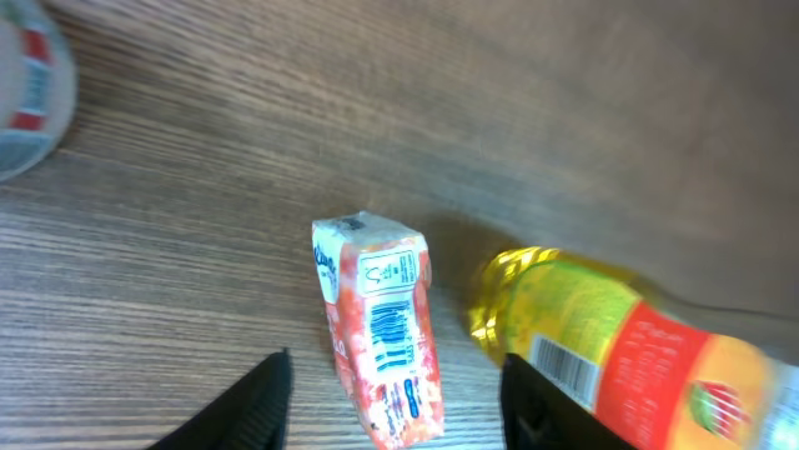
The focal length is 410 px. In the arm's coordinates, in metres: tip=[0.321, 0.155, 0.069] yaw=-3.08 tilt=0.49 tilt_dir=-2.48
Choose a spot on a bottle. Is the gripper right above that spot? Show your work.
Bottle: at (681, 386)
Where the gripper would land: (355, 324)
Error right in the picture ~ 0.079 m
Error up in the picture ~ -0.013 m
Picture right, in the arm's axes = (cos(yaw), sin(yaw)) = (cos(-3.08), sin(-3.08)) = (-0.998, -0.062)
Picture up, in the arm's axes = (-sin(yaw), cos(yaw)) = (0.062, -0.998)
Move = error right * picture right + error up * picture up = 0.079 * (-0.998, -0.062) + (-0.013) * (0.062, -0.998) = (-0.080, 0.008) m
Goal = tip + move = (0.321, 0.155) + (-0.080, 0.008) = (0.241, 0.163) m
Distance to move = sqrt((-0.080)**2 + 0.008**2) = 0.080 m
Lined up (within 0.02 m)? 0.080 >= 0.02, so no
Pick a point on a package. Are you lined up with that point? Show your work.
Package: at (370, 250)
Where the gripper would land: (355, 324)
Error right in the picture ~ 0.004 m
Error up in the picture ~ 0.023 m
Picture right, in the arm's axes = (cos(yaw), sin(yaw)) = (cos(-3.08), sin(-3.08)) = (-0.998, -0.062)
Picture up, in the arm's axes = (-sin(yaw), cos(yaw)) = (0.062, -0.998)
Move = error right * picture right + error up * picture up = 0.004 * (-0.998, -0.062) + 0.023 * (0.062, -0.998) = (-0.003, -0.023) m
Goal = tip + move = (0.321, 0.155) + (-0.003, -0.023) = (0.318, 0.132) m
Distance to move = sqrt((-0.003)**2 + (-0.023)**2) = 0.023 m
Lined up (within 0.02 m)? 0.023 >= 0.02, so no
